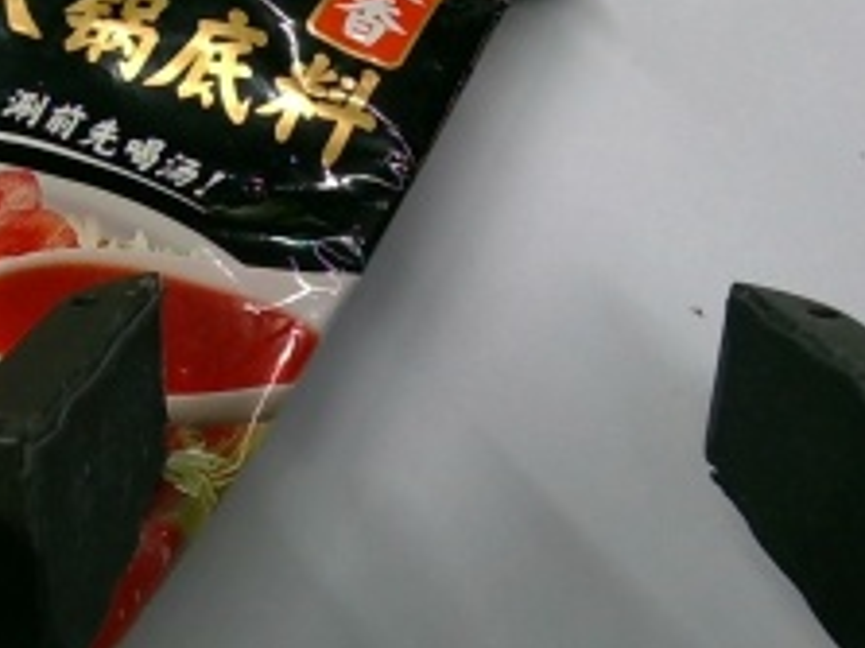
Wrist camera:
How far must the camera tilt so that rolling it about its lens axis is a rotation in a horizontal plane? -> 31°
